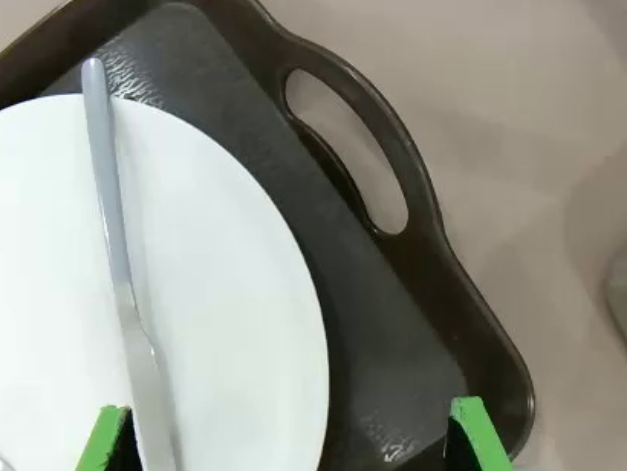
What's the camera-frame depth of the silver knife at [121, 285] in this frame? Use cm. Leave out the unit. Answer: 22.7
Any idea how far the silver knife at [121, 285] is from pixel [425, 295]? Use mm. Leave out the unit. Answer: 129
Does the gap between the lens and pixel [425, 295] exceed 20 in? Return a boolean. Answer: False
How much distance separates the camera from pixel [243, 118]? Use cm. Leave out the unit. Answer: 25.1
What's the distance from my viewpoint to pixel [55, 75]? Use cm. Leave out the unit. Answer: 25.9
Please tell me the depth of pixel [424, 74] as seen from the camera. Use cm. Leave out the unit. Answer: 25.3
